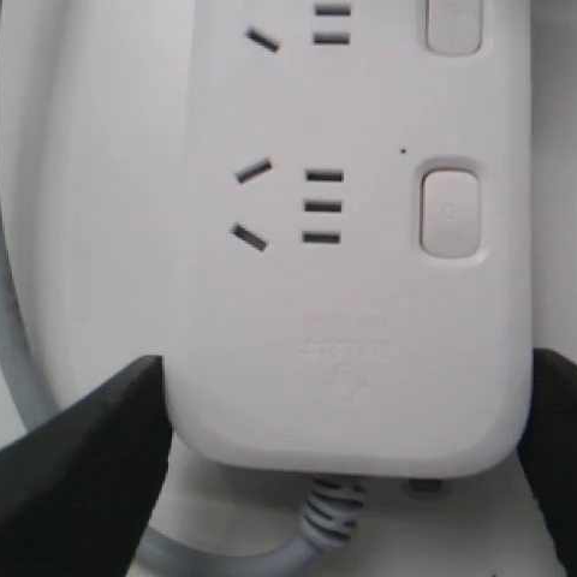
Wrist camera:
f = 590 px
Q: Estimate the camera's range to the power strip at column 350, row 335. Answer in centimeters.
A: 10.9 centimeters
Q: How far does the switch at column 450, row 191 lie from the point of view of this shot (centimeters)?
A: 11.4 centimeters
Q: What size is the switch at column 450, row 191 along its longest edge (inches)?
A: 0.7 inches
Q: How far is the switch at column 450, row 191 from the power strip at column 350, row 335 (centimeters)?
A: 3.4 centimeters
